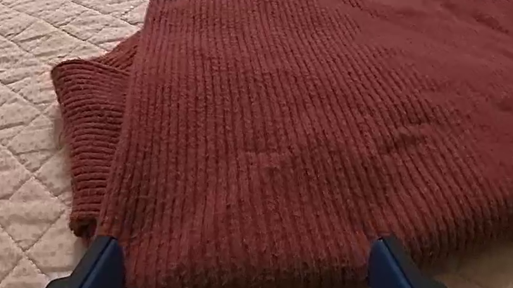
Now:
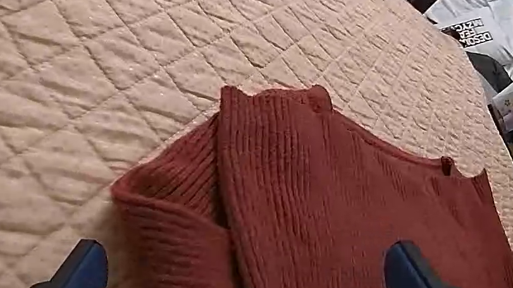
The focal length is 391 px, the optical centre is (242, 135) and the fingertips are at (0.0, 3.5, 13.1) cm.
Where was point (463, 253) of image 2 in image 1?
[512, 55]
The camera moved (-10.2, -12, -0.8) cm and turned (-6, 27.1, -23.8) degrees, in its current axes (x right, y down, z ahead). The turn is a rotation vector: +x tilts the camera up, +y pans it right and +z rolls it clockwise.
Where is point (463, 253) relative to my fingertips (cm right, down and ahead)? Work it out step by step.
Same point in image 1: (512, 55)
Lens distortion: too large to triangulate
Depth by eye ≈ 26.4 cm
Right of the camera ≈ 17.5 cm
Down from the camera ≈ 9.4 cm
Offset = (right, down, depth) − fingertips = (17.5, 9.4, 26.4) − (0.0, 3.5, 13.1) = (17.5, 5.9, 13.3) cm
Is that point where the fingertips would close? no
